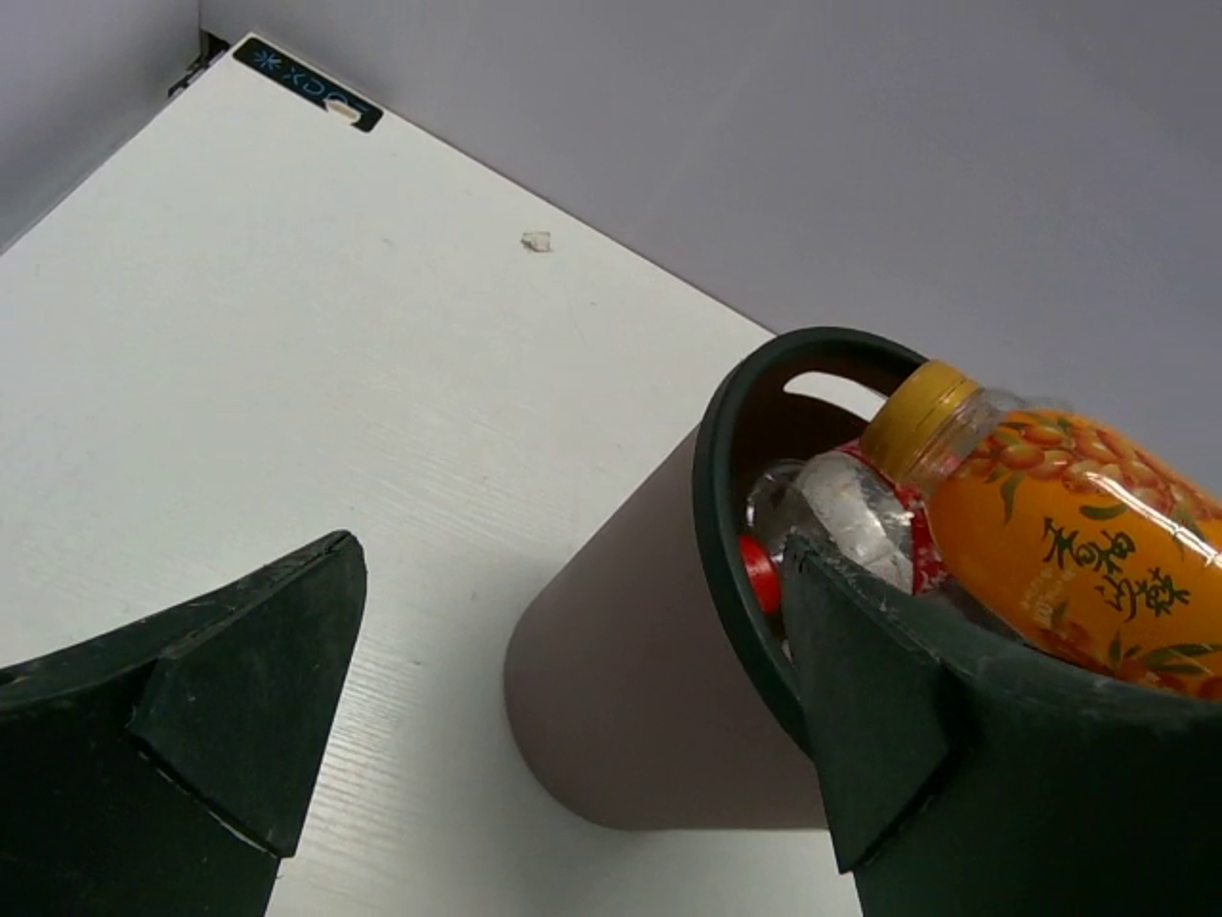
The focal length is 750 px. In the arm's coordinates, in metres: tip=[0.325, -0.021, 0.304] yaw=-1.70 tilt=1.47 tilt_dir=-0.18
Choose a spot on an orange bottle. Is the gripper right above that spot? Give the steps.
Orange bottle: at (1079, 539)
Where the gripper would land: (314, 783)
Gap right in the picture ≈ 0.136 m
Gap up in the picture ≈ 0.023 m
Picture right, in the arm's axes = (cos(yaw), sin(yaw)) = (cos(-1.70), sin(-1.70)) = (-0.129, -0.992)
Picture up, in the arm's axes = (-sin(yaw), cos(yaw)) = (0.992, -0.129)
Move = gap right × picture right + gap up × picture up = 0.136 × (-0.129, -0.992) + 0.023 × (0.992, -0.129) = (0.005, -0.138) m
Target = tip + move = (0.325, -0.021) + (0.005, -0.138) = (0.330, -0.159) m
Distance to move = √(0.005² + (-0.138)²) = 0.138 m
Lined up (within 0.02 m)? 0.138 ≥ 0.02, so no
